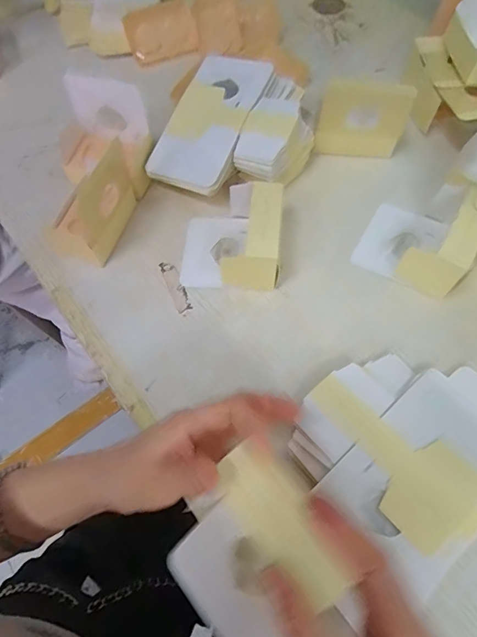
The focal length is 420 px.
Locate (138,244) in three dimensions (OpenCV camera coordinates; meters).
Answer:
(-0.115, -0.085, 0.485)

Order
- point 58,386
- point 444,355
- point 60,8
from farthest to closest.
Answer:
point 58,386 → point 60,8 → point 444,355

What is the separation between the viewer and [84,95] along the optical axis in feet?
1.572

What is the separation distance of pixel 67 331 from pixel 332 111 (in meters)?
0.780

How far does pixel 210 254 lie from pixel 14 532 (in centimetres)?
31.4

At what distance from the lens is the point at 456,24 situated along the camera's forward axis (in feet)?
1.636

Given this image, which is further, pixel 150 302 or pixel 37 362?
pixel 37 362

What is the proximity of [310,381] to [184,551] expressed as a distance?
182 millimetres

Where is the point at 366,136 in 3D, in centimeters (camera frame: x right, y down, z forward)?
(15.2, -21.6, 49.9)

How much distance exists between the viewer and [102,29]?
62.7 cm

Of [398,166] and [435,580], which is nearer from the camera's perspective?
[435,580]

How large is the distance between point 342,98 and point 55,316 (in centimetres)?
75.6

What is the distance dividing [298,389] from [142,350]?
16.3cm

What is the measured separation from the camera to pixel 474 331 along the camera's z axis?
411 mm

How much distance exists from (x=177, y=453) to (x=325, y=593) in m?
0.114

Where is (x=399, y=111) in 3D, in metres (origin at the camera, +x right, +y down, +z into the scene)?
(0.181, -0.232, 0.471)

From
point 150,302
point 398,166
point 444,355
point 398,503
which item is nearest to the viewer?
point 398,503

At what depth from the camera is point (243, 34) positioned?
626 millimetres

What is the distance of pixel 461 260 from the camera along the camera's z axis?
1.288 feet

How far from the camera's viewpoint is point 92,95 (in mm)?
481

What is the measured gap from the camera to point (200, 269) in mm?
466

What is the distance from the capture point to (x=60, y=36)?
66.0cm

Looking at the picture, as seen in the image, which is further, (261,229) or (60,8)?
(60,8)
